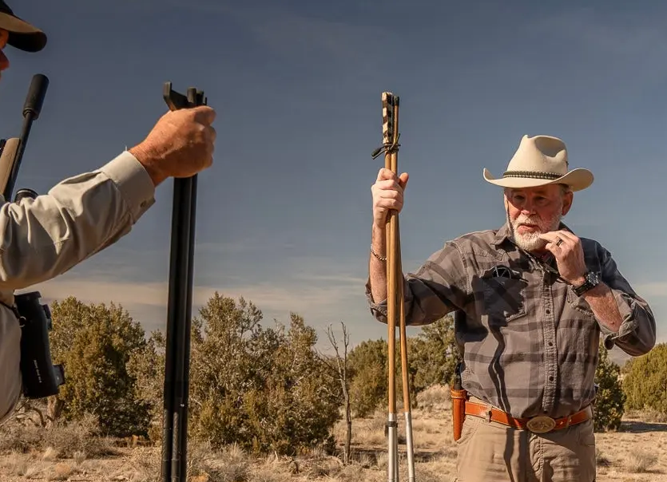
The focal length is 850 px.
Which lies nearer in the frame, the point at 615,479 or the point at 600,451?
the point at 615,479

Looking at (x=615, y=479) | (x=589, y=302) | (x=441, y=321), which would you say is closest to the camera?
(x=589, y=302)

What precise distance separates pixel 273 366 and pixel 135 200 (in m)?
17.6

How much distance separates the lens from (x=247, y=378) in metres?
19.0

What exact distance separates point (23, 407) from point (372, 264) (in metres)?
20.2

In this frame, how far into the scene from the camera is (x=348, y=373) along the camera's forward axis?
107ft

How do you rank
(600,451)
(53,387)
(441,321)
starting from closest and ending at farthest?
(53,387), (600,451), (441,321)

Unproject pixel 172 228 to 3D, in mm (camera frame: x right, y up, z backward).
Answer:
(-406, 31, -2128)

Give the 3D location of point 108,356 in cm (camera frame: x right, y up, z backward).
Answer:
(-591, -304, -2201)

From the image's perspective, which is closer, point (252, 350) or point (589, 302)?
point (589, 302)

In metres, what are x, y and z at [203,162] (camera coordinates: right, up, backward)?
(-0.29, 0.18, -1.91)

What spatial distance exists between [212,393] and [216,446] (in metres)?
1.22

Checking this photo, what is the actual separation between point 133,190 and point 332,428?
19.4 metres

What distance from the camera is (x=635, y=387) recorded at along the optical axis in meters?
33.8

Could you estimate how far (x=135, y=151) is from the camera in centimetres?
183

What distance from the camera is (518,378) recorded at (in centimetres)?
360

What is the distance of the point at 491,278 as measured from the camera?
3.77m

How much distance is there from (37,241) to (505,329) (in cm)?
246

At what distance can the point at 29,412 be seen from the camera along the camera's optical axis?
21865 mm

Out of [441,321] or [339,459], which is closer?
[339,459]

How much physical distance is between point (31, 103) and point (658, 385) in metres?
33.1

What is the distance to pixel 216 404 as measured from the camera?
18597 millimetres

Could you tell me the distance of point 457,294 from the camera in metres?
3.78
